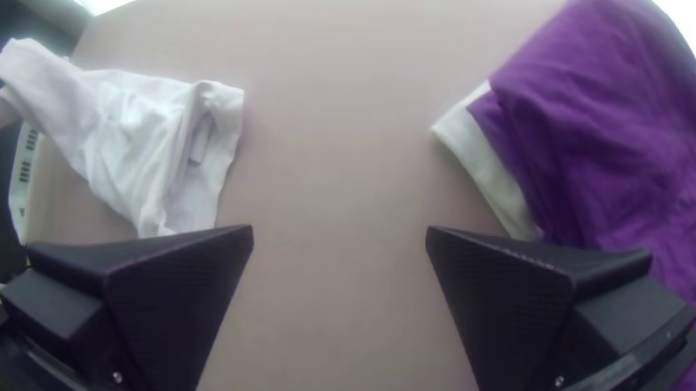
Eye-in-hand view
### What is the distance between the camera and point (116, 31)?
39.7 cm

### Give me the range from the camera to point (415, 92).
24.0 cm

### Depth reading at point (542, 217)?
15.7 cm

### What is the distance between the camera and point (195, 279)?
6.8 cm

